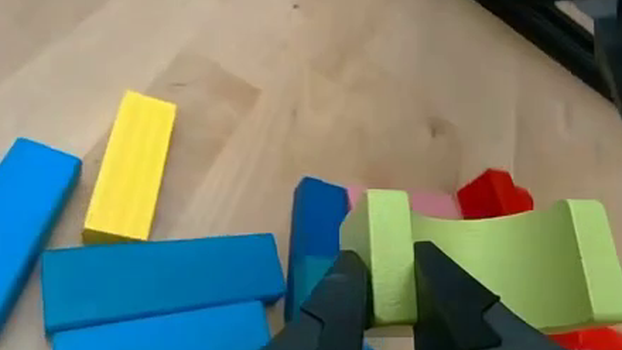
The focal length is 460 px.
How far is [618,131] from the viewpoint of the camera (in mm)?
466

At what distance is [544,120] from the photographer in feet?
1.331

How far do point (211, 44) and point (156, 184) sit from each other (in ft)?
0.365

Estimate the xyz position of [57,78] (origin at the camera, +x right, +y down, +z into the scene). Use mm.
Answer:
(-117, -44, 216)

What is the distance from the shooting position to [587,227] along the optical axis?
103mm

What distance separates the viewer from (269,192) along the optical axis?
0.234m

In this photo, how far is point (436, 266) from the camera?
9.0cm

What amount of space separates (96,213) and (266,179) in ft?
0.280

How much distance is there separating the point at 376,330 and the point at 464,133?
27.3 cm

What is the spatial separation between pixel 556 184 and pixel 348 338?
1.156 ft

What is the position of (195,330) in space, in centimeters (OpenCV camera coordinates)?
(-4.3, 5.8, 16.9)

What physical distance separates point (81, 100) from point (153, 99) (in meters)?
0.033

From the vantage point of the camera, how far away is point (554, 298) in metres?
0.102

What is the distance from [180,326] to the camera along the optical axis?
16.8cm

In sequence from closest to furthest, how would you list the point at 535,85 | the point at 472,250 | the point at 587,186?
1. the point at 472,250
2. the point at 587,186
3. the point at 535,85

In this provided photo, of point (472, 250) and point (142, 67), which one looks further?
point (142, 67)

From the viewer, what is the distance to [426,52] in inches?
14.70

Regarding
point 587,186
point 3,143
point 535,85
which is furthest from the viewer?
point 535,85

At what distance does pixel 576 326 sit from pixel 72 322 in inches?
5.95

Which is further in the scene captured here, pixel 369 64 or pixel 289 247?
pixel 369 64

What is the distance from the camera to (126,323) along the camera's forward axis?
0.161 m

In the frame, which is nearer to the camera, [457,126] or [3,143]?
[3,143]

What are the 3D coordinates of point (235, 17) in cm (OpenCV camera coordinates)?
(-4.7, -9.8, 29.3)
